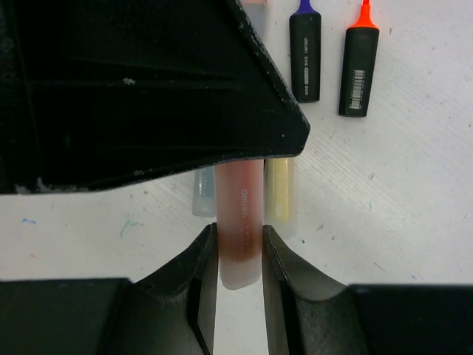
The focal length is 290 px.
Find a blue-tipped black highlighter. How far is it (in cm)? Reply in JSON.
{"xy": [306, 21], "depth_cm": 24.5}
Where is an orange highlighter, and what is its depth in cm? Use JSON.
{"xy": [362, 37], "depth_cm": 24.1}
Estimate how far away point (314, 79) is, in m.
0.251
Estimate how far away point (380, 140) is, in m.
0.259
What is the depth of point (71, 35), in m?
0.057
